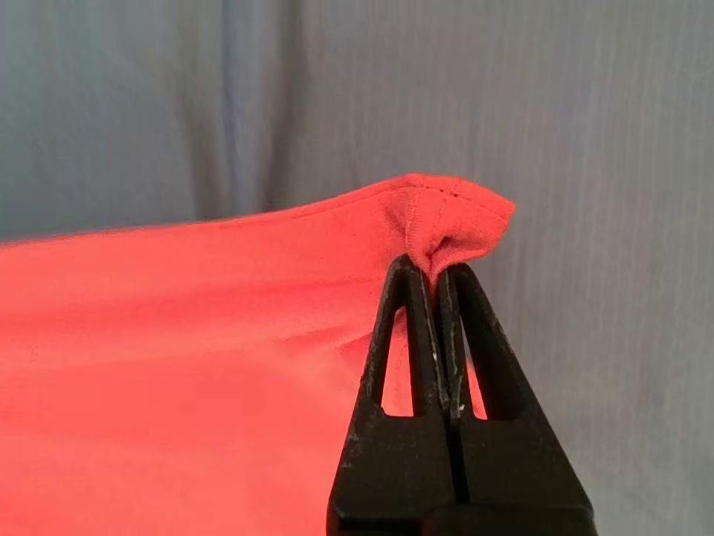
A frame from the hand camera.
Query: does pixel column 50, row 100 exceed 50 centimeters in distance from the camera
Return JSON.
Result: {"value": false}
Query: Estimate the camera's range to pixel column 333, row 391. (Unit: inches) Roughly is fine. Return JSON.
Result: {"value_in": 7}
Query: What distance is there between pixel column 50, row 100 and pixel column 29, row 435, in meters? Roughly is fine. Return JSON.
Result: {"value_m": 0.14}
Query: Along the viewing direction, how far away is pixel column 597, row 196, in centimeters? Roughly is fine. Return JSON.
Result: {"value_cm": 20}
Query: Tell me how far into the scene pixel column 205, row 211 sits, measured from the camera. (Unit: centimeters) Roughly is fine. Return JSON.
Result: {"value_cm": 21}
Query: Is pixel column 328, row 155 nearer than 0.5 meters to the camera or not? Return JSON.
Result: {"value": true}
